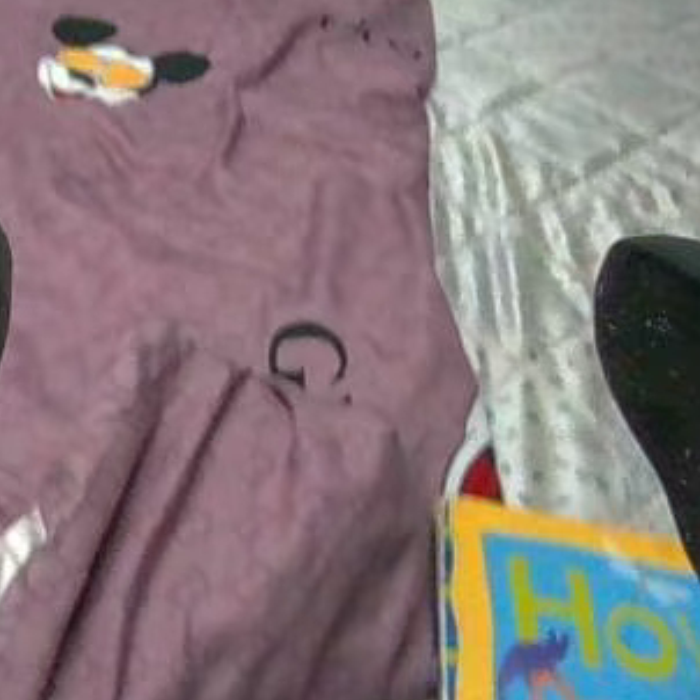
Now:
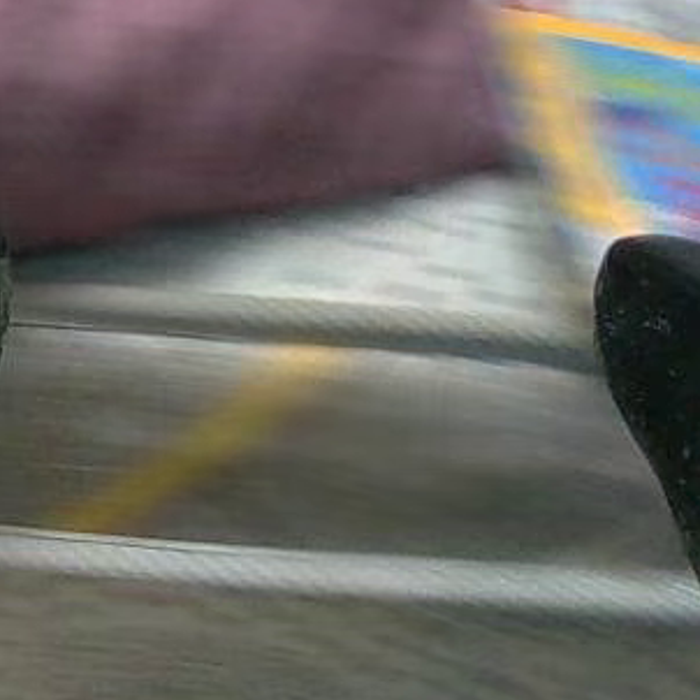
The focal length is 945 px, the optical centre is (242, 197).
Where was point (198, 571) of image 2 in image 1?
out of view
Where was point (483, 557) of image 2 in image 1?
out of view
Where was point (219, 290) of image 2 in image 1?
out of view
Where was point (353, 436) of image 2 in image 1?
out of view
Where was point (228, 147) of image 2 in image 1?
out of view
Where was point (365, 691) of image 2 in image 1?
out of view
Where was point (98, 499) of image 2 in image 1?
out of view
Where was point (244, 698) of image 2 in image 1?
out of view
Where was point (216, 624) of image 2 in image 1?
out of view
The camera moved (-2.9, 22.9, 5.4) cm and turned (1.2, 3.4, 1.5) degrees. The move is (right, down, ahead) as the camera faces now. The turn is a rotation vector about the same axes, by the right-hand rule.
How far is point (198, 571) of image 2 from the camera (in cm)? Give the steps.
Match in image 1: out of view, so can't triangulate
Depth by eye ~ 28.5 cm
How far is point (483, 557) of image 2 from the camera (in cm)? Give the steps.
Match in image 1: out of view, so can't triangulate
Depth by eye ~ 28.0 cm
